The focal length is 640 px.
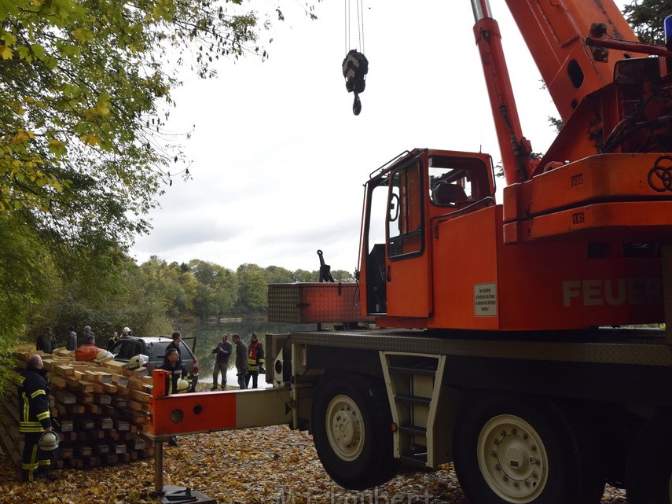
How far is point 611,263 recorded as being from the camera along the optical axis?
16.0 ft

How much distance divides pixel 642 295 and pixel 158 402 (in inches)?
184

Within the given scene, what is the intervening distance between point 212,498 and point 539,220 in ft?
15.1

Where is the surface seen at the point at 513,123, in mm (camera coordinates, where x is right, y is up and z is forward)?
(1735, 1258, 6191)

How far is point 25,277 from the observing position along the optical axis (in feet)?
48.4

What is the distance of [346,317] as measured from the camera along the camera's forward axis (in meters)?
8.10

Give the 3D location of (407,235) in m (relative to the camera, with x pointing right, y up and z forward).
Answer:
(0.68, 0.16, 6.08)

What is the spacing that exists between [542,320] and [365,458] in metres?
2.47

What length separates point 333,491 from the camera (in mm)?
7227

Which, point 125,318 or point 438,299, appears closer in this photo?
point 438,299

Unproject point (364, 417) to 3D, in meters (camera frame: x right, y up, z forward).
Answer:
(0.28, -1.65, 6.34)

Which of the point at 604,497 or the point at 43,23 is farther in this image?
the point at 43,23

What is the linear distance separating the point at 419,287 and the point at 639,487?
2497 mm

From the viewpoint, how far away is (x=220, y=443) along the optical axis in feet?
37.4

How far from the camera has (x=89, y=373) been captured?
31.0 feet

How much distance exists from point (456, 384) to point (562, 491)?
1199 millimetres

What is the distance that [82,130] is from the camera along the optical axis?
689 centimetres

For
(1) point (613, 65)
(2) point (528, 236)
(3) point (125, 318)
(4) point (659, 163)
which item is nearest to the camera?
(4) point (659, 163)

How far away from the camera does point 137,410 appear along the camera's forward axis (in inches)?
372

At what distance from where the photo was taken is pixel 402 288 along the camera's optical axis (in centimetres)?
611

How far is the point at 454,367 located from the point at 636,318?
1.47 m

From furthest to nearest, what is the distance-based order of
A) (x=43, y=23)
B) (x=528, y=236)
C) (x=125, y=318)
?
(x=125, y=318) > (x=43, y=23) > (x=528, y=236)

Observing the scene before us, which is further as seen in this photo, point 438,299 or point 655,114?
point 438,299
